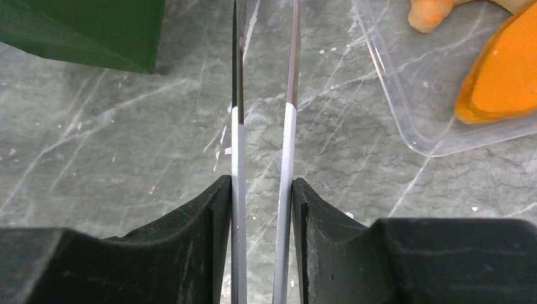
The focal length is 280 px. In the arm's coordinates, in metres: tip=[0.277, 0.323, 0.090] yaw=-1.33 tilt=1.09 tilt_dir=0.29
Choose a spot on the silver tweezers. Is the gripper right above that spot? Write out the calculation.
Silver tweezers: at (282, 261)
Spot straight below the gripper: (276, 194)
Error right in the image: about 0.010 m
Error up in the image: about -0.039 m
Image right, in the arm's axes = (cos(yaw), sin(yaw)) = (cos(-1.33), sin(-1.33)) = (0.238, -0.971)
Image up, in the arm's axes = (-sin(yaw), cos(yaw)) = (0.971, 0.238)
Move = error right * image right + error up * image up = 0.010 * (0.238, -0.971) + (-0.039) * (0.971, 0.238) = (-0.035, -0.019) m
Goal = tip + move = (0.277, 0.323) + (-0.035, -0.019) = (0.242, 0.304) m
Distance to move = sqrt((-0.035)^2 + (-0.019)^2) = 0.040 m
Lined up (within 0.02 m)? 0.040 >= 0.02, so no
